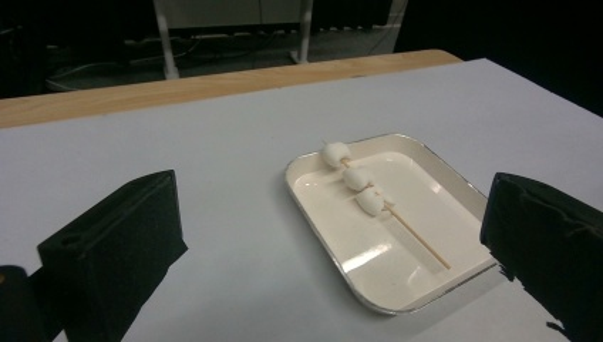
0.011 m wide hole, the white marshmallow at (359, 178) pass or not Nope
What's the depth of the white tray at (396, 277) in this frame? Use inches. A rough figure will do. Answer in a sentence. Along the camera's viewing axis, the white tray at (396, 277) is 9 in out.
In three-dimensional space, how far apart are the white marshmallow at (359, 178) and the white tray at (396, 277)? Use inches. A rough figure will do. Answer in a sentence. Measured in 3D, the distance from the white marshmallow at (359, 178) to the white tray at (396, 277) is 3 in.
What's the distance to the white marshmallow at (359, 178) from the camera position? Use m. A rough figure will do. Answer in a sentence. The camera sees the white marshmallow at (359, 178) at a depth of 0.26 m.
